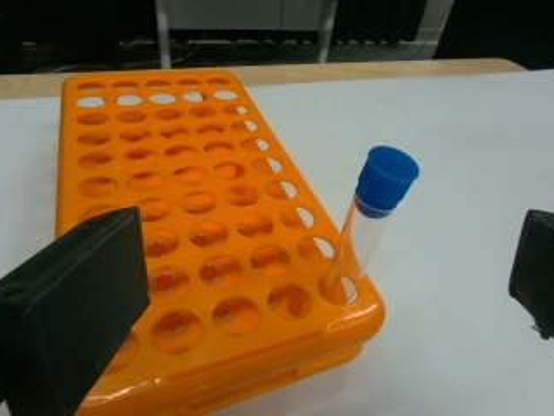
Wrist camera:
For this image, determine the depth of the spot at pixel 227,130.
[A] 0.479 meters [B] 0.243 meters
B
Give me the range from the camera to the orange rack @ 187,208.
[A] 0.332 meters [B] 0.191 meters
B
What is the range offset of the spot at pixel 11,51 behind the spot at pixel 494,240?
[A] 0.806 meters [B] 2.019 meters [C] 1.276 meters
C
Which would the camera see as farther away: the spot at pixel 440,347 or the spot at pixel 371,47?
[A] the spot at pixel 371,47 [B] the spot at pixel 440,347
A
